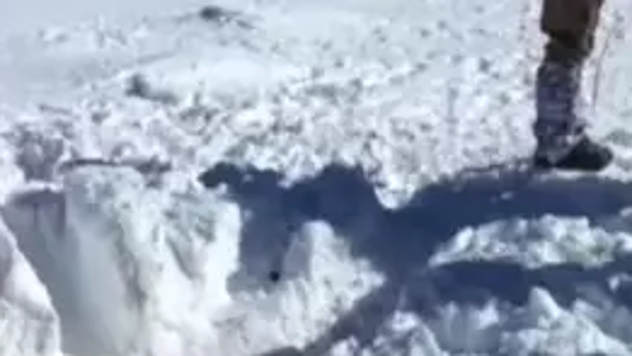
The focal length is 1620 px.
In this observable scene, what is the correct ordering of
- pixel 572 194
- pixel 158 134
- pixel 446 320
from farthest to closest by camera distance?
pixel 158 134
pixel 572 194
pixel 446 320

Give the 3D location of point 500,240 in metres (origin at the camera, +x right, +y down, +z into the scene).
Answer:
(0.72, 0.24, 6.31)

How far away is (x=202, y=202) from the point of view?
6409 millimetres

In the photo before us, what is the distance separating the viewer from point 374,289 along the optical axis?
6.24 m

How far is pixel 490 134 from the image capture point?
848 cm

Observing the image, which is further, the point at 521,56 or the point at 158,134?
the point at 521,56

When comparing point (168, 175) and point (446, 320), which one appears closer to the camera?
point (446, 320)

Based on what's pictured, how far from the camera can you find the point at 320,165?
7371 mm

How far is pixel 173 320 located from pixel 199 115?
3.10m

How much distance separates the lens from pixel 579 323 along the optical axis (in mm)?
5475

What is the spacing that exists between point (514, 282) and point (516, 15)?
29.2 feet

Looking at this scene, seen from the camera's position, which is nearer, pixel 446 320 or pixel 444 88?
pixel 446 320

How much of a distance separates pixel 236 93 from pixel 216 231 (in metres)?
3.58

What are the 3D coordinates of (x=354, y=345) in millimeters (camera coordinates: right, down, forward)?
(131, 564, 5507)

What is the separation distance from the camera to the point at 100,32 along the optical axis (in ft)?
42.9

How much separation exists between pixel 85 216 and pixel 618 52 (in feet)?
24.7

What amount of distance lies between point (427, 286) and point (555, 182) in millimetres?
1279

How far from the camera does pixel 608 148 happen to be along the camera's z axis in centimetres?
772

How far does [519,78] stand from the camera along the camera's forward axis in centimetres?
1067

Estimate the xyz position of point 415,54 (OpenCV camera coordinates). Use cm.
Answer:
(73, -91, 1187)

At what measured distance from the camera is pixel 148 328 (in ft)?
19.2

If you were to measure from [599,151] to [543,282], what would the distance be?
152cm

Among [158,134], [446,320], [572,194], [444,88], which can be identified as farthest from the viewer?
[444,88]
